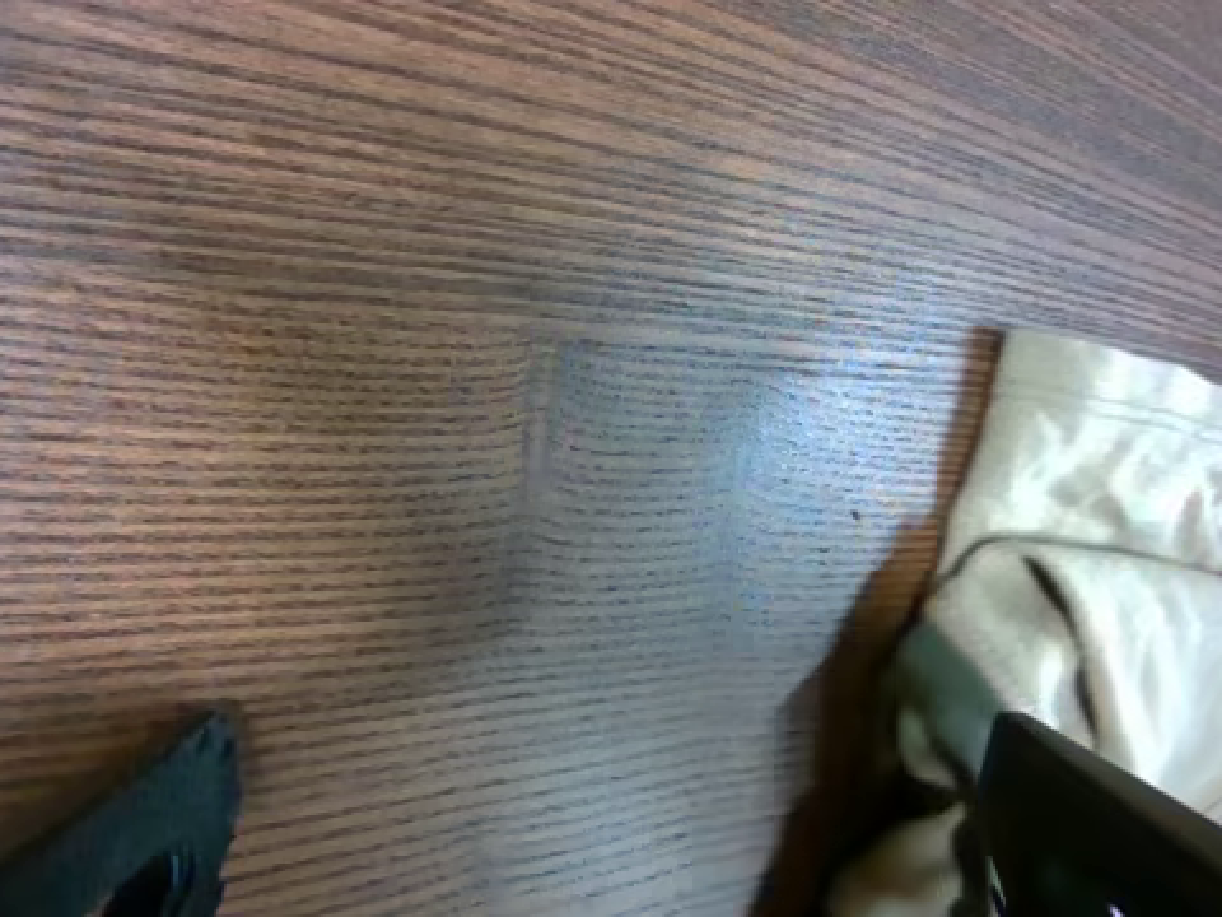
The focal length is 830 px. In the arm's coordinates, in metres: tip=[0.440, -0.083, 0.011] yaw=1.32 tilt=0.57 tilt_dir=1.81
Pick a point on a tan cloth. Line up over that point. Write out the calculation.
Tan cloth: pixel (1106, 627)
Spot straight below the gripper: (514, 664)
Error right in the picture ≈ 0.121 m
Error up in the picture ≈ -0.013 m (as if seen from straight overhead; perspective puts the point's pixel above the landing spot)
Picture right, in the arm's axes = (cos(yaw), sin(yaw)) = (cos(1.32), sin(1.32)) = (0.248, 0.969)
Picture up, in the arm's axes = (-sin(yaw), cos(yaw)) = (-0.969, 0.248)
Move = error right × picture right + error up × picture up = 0.121 × (0.248, 0.969) + (-0.013) × (-0.969, 0.248) = (0.043, 0.114) m
Goal = tip + move = (0.440, -0.083) + (0.043, 0.114) = (0.483, 0.031) m
Length of the move = √(0.043² + 0.114²) = 0.122 m
Lined up before moving (within 0.02 m)? 0.122 ≥ 0.02, so no
